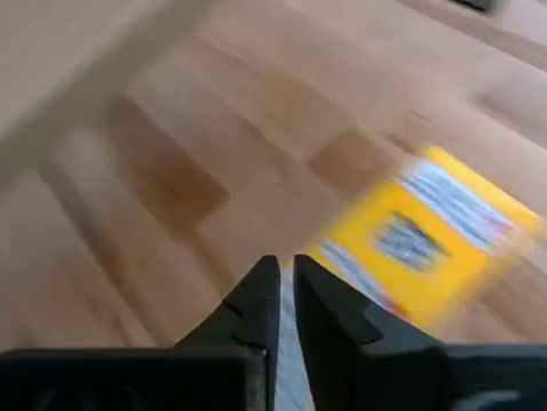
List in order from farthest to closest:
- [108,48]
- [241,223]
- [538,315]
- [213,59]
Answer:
[108,48], [213,59], [241,223], [538,315]

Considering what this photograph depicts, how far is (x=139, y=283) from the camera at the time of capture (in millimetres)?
215

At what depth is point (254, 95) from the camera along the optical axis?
0.254 metres

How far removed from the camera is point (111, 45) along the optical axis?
1.003 feet

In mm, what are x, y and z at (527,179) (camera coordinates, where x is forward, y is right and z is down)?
(196, 131, -13)

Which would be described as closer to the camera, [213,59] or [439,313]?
[439,313]

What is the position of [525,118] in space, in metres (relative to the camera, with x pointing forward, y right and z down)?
(0.209, 0.139, -0.048)

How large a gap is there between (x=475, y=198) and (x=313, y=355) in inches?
6.09

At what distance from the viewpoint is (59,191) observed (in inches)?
9.99

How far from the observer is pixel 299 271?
0.307 ft

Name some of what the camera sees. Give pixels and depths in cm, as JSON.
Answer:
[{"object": "yellow cereal box", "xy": [430, 233], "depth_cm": 19.4}]

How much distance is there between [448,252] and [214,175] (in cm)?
14.0

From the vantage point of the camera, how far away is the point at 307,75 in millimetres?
252

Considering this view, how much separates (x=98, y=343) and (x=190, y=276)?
0.064m

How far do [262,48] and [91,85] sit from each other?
0.142 m

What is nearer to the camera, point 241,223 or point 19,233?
point 241,223

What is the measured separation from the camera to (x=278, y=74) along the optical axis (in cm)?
25.7

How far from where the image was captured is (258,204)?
22.0 cm
